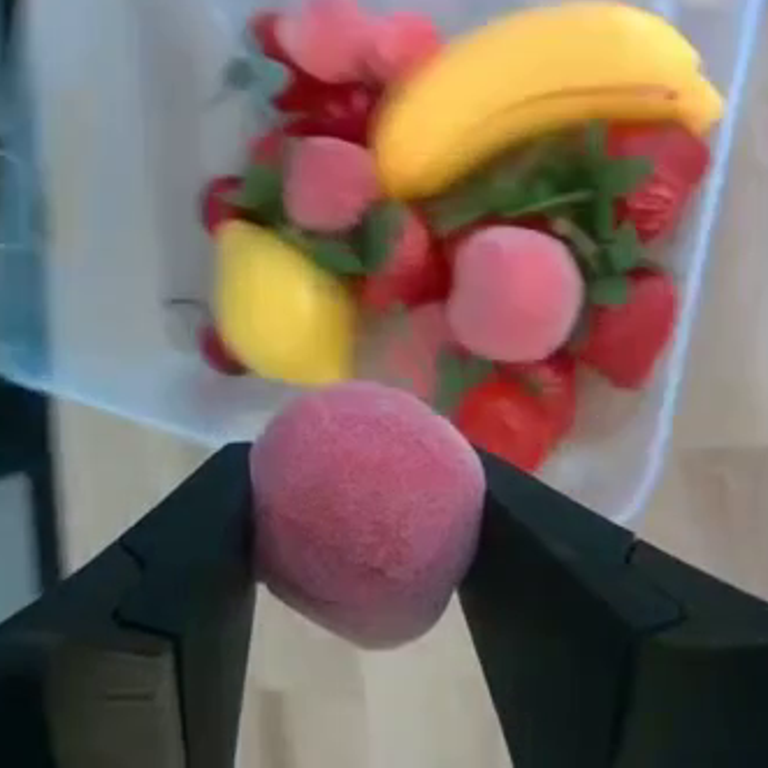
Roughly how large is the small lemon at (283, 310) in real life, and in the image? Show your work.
True size ~ 4.1 cm
Opposite edges: (281, 378), (286, 242)
Size in the image = sqrt((286 - 281)**2 + (378 - 242)**2) = 136 px
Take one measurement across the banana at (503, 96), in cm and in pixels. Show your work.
True size ~ 8.5 cm
Opposite edges: (374, 123), (697, 56)
Size in the image = sqrt((697 - 374)**2 + (123 - 56)**2) = 330 px
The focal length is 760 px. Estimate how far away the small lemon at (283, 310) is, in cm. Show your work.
Distance from the camera = focal length * true size / size in the image = 760 * 4.1 / 136 = 22.9 cm
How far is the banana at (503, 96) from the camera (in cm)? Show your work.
Distance from the camera = focal length * true size / size in the image = 760 * 8.5 / 330 = 19.6 cm
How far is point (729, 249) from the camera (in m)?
0.20
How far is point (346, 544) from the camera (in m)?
0.09
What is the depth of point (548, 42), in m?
0.19
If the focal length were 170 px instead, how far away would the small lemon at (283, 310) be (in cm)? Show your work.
Distance from the camera = focal length * true size / size in the image = 170 * 4.1 / 136 = 5.1 cm
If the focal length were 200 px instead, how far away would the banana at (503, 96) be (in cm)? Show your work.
Distance from the camera = focal length * true size / size in the image = 200 * 8.5 / 330 = 5.2 cm
